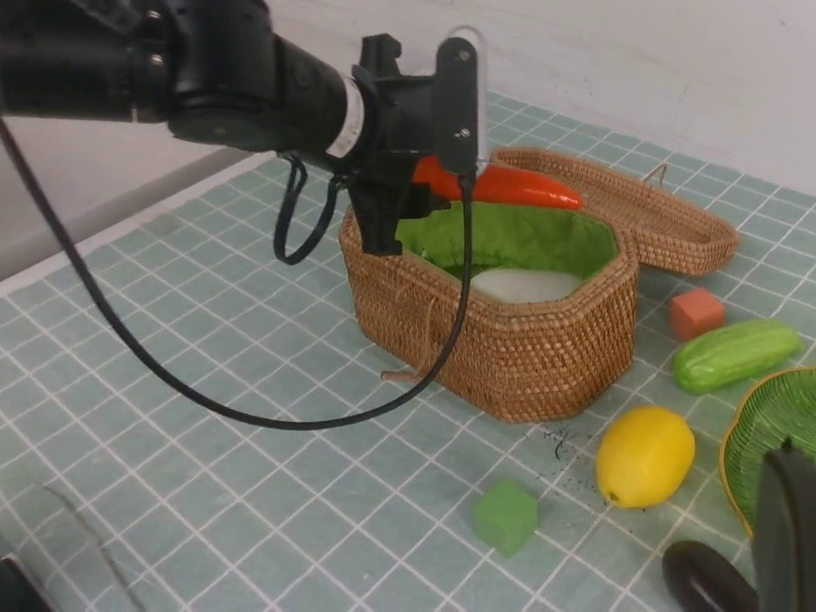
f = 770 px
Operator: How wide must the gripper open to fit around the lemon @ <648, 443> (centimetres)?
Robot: 6.6 centimetres
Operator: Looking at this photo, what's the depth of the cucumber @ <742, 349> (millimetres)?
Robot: 664 millimetres
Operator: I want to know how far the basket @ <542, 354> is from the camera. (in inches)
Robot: 23.5 inches
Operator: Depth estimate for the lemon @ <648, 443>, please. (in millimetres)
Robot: 570 millimetres
